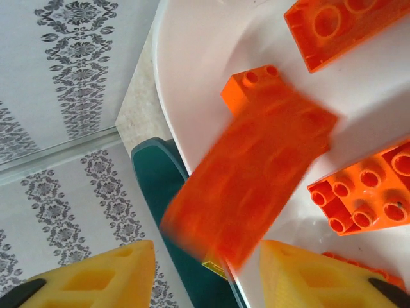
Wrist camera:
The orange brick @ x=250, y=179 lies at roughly 0.119 m from the camera.
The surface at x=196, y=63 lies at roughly 0.150 m from the camera.
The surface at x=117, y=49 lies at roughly 0.307 m from the camera.
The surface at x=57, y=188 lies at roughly 0.601 m from the camera.
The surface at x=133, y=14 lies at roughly 0.256 m from the camera.
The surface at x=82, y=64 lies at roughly 0.309 m from the camera.
